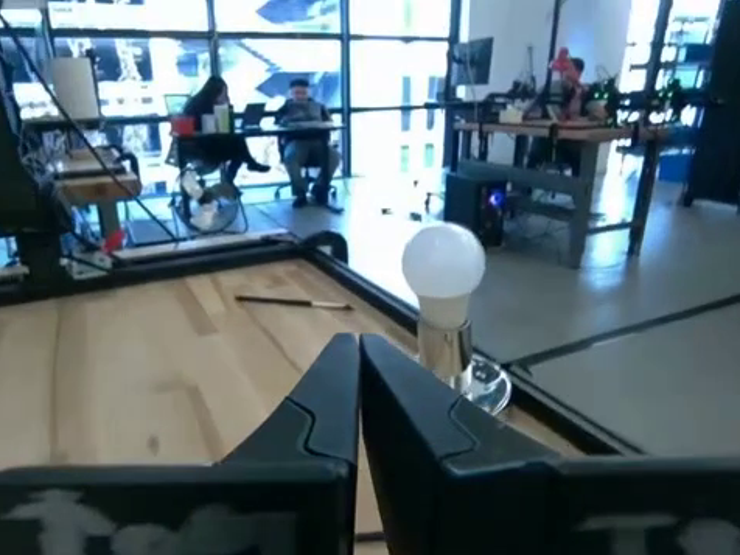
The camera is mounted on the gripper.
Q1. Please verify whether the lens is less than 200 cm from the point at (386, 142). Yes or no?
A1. no

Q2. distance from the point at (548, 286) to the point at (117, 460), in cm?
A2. ~287.4 cm

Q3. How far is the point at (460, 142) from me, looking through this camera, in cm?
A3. ~403.8 cm

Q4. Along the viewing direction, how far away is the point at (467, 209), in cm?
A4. ~361.4 cm

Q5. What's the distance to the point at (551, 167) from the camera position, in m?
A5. ~3.552 m

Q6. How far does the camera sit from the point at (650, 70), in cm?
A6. ~396.0 cm

